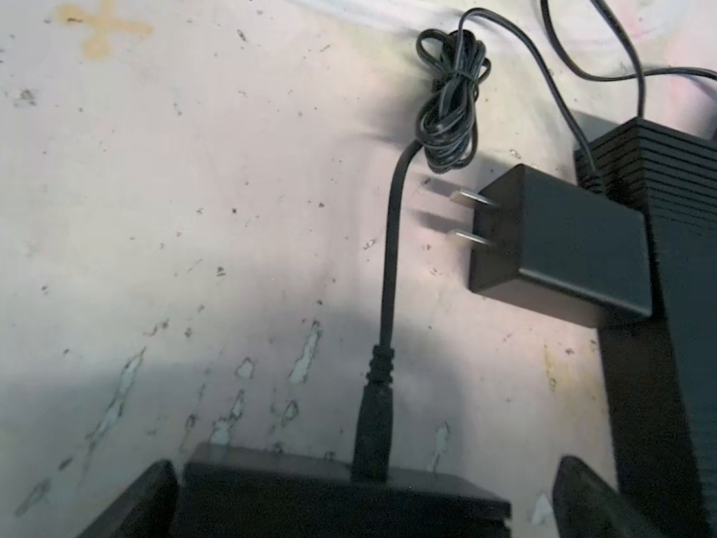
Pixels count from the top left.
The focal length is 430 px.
Question: If someone meant to list the power lead at (x=387, y=273) and the adapter at (x=565, y=239) from right to left but mistakenly went left to right, which would they name first, the power lead at (x=387, y=273) or the adapter at (x=565, y=239)?
Answer: the power lead

Question: To get the adapter at (x=565, y=239) sliding away from the power lead at (x=387, y=273), which side of it do I hit, right or left, camera view?
Answer: left

